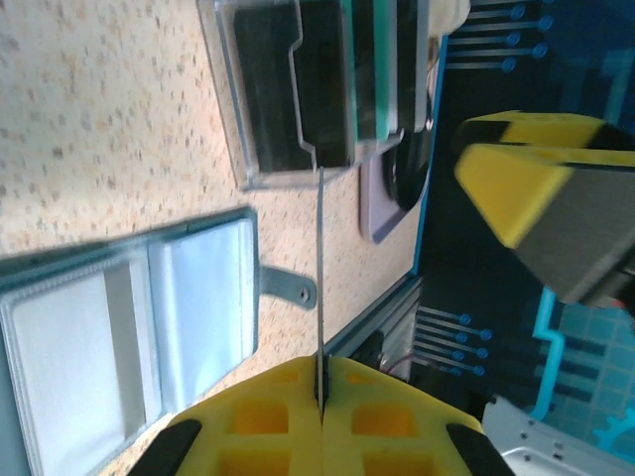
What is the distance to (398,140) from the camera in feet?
0.929

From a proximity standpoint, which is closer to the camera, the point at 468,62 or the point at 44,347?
the point at 44,347

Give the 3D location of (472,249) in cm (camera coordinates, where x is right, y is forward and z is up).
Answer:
(27.0, 66.9, -2.1)

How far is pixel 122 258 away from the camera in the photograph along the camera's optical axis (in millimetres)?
166

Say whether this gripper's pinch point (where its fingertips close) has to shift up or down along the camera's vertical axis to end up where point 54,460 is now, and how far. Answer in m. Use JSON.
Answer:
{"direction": "down", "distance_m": 0.054}

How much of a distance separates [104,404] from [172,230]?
0.275 feet

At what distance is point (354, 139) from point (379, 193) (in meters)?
0.215

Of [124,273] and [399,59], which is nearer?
[124,273]

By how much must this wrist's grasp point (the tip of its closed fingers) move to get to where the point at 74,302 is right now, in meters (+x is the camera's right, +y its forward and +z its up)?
(-0.095, 0.054, 0.009)

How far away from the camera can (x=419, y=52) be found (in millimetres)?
251

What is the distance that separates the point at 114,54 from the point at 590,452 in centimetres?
47.1

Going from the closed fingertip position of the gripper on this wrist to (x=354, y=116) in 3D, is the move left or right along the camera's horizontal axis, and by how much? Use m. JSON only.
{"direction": "right", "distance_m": 0.020}

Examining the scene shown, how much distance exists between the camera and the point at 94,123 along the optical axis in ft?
0.504

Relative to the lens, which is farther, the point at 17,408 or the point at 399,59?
the point at 399,59

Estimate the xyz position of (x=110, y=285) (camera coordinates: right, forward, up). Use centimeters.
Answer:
(-8.7, 16.1, -2.0)

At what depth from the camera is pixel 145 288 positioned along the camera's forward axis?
0.585 feet

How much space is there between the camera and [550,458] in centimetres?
34.2

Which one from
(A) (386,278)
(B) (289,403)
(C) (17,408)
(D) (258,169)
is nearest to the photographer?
(B) (289,403)

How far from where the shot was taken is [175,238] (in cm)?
19.1

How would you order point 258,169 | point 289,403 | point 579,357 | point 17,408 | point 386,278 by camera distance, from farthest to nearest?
point 579,357 > point 386,278 > point 258,169 > point 17,408 > point 289,403

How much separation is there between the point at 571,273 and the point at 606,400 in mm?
637

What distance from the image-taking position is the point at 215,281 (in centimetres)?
21.8

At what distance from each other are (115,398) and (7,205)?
0.094m

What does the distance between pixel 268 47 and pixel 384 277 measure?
0.377 meters

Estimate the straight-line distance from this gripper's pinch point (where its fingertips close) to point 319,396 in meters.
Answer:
0.023

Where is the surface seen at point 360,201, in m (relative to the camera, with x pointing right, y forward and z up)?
(0.045, 0.404, 0.037)

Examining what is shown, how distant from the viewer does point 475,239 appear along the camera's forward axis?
0.663m
